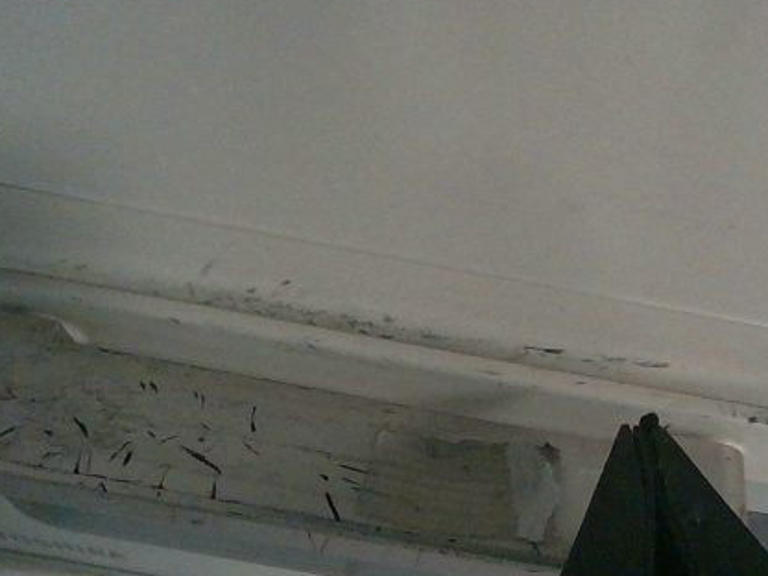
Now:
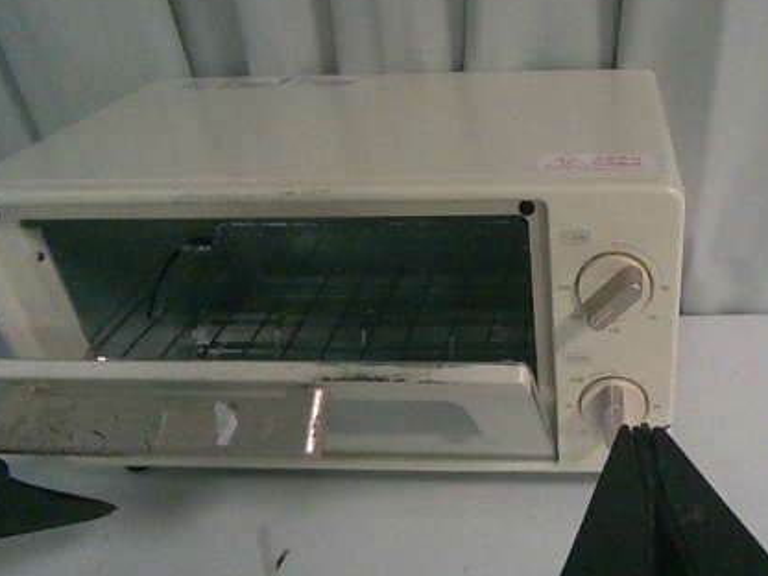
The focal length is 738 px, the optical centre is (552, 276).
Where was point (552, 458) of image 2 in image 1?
out of view
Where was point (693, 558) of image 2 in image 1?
on the gripper
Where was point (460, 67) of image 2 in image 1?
out of view
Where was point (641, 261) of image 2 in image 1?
out of view
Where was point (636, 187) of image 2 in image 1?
out of view
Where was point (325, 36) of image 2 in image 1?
out of view
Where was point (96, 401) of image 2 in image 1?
out of view
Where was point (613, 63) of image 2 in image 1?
out of view
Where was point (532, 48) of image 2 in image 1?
out of view
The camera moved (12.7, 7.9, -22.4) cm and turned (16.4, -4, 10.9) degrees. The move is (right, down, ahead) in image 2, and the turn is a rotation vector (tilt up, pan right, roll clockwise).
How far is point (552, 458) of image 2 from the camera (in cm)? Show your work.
In image 1: out of view, so can't triangulate
Depth ~ 39.0 cm
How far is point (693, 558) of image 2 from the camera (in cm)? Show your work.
In image 1: it moves with the camera, so can't triangulate
Depth ~ 7.3 cm
